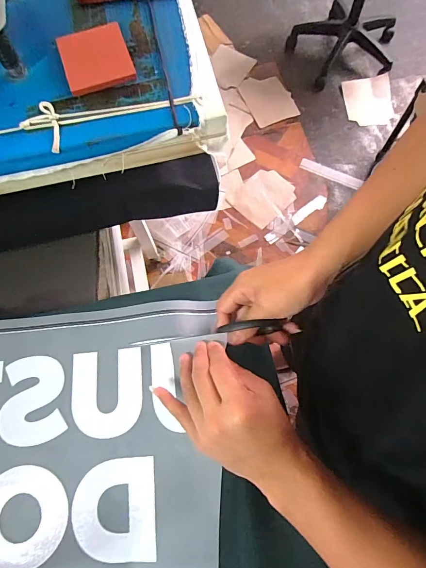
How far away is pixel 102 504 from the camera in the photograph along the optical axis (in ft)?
1.181

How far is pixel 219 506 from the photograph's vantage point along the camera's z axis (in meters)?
0.350

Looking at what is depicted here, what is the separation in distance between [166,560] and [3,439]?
0.221 meters

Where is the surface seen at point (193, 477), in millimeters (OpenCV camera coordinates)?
(-21, 206, 361)

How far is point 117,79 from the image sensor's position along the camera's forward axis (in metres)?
0.392

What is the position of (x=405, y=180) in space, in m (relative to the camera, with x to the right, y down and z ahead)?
(0.184, -0.098, 0.324)

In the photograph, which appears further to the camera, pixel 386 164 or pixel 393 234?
pixel 386 164

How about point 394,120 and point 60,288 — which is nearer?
point 60,288

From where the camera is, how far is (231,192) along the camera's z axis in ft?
4.772

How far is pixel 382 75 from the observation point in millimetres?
1607

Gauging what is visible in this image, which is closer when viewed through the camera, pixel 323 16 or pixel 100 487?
pixel 100 487

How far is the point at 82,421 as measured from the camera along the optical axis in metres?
0.387

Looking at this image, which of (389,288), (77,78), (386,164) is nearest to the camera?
(389,288)

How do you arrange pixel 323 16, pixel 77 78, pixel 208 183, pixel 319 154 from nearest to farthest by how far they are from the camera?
1. pixel 77 78
2. pixel 208 183
3. pixel 319 154
4. pixel 323 16

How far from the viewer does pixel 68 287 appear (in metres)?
0.549

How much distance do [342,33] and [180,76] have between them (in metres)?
1.700

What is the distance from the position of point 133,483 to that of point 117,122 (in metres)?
0.394

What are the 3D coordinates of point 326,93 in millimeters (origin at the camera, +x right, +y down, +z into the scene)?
(549, -916, 1637)

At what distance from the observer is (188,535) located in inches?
13.42

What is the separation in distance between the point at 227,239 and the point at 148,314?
1022mm

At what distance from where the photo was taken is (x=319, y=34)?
1.655 meters

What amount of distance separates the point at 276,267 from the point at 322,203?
1231 mm

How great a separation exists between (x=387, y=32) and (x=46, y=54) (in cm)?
194.4
